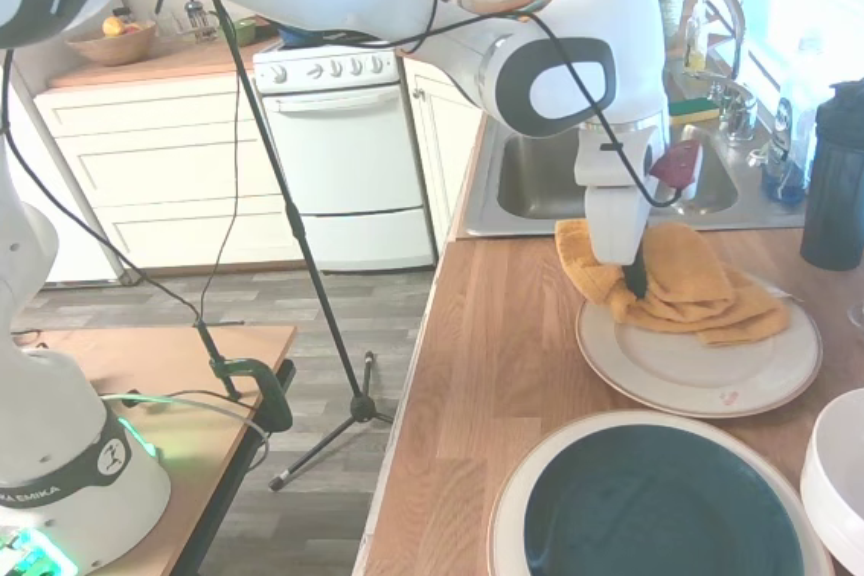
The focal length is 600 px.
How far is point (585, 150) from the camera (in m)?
0.57
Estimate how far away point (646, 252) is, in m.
0.68
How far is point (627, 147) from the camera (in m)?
0.55
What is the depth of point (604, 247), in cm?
56.4
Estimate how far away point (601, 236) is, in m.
0.56
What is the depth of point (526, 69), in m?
0.49
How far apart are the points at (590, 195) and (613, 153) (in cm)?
4.4
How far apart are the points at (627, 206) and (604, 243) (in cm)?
4.3
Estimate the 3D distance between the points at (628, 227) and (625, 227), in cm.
0.3
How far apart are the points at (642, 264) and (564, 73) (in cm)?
25.3
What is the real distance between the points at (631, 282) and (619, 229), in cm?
14.8
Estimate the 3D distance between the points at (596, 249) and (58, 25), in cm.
44.6
